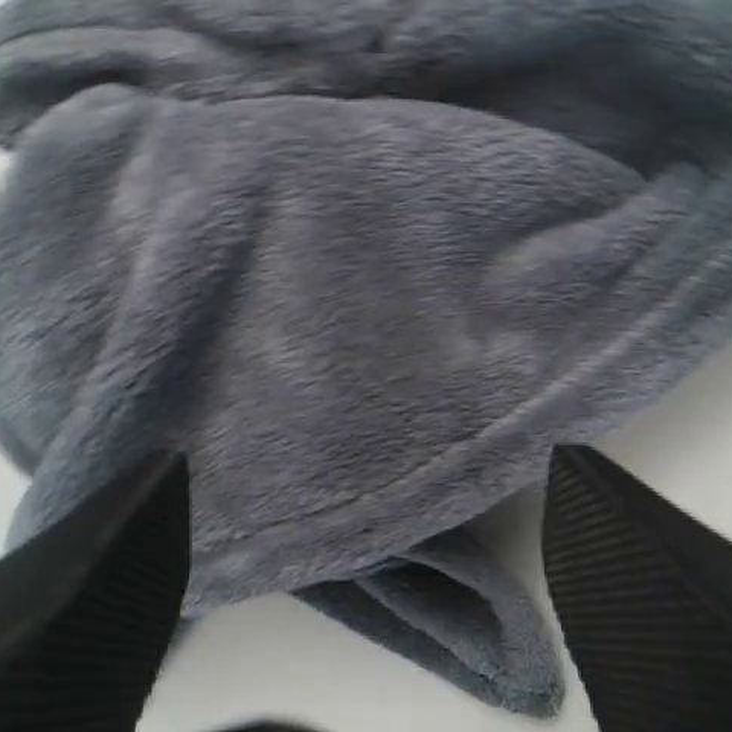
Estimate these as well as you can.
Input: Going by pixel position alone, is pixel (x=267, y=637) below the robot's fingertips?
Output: yes
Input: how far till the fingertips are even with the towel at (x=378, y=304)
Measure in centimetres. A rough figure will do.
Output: 9
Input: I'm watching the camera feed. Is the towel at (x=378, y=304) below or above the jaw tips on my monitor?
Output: above
